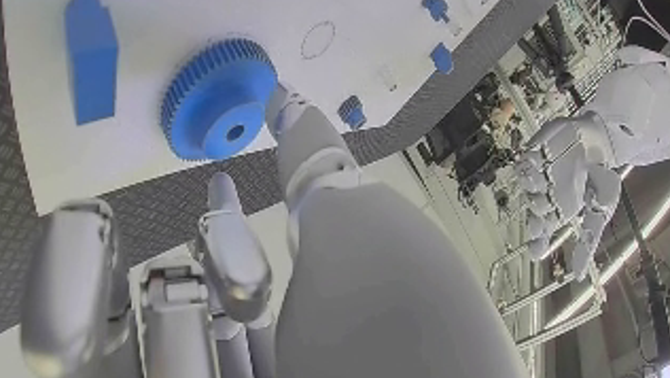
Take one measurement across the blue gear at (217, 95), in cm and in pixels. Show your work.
True size ≈ 5.2 cm
Edge pixels: (197, 161), (235, 39)
Apparent size = √((235 - 197)² + (161 - 39)²) = 128 px
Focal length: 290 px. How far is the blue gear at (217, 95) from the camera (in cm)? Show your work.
Distance from the camera = focal length · true size / apparent size = 290 · 5.2 / 128 = 11.8 cm
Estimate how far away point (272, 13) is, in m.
0.113
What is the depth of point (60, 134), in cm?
8.7
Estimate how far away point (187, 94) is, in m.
0.103
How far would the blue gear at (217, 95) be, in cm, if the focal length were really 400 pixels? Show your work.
Distance from the camera = focal length · true size / apparent size = 400 · 5.2 / 128 = 16.2 cm
